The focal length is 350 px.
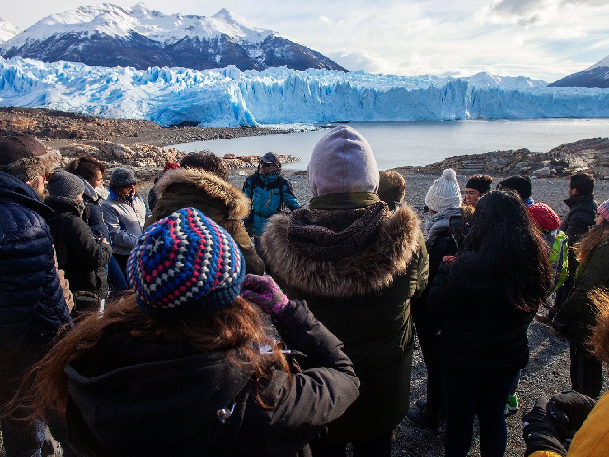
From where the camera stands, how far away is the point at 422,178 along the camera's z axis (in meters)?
12.1

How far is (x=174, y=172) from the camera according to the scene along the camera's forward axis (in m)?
1.69

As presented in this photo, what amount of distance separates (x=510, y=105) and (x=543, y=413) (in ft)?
178

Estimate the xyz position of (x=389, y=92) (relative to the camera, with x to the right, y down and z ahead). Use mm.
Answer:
(9851, -15677, 40656)

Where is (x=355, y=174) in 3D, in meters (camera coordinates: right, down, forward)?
(0.17, -0.18, 1.20)

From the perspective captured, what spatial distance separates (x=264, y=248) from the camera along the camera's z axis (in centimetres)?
124

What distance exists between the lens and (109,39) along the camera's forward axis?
3093 inches

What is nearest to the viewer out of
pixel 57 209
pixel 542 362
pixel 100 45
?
pixel 57 209

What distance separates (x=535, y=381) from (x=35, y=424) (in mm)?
2788

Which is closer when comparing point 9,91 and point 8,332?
point 8,332

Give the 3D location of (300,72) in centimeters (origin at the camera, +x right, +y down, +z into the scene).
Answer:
(-58, -2342, 5312)

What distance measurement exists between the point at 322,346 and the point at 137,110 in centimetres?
3931

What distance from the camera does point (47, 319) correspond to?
1.46 metres

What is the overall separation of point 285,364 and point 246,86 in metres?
43.1

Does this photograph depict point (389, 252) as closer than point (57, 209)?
Yes

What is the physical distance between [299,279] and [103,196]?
92.9 inches

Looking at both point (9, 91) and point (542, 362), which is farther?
point (9, 91)

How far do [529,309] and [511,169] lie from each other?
13903 mm

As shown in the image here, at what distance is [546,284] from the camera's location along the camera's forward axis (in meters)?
1.37

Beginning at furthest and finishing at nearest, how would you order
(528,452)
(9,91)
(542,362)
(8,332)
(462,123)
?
(462,123) > (9,91) > (542,362) > (8,332) > (528,452)

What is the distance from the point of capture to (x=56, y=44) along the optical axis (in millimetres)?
75500

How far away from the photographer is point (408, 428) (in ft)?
6.38

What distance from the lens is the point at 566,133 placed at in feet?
120
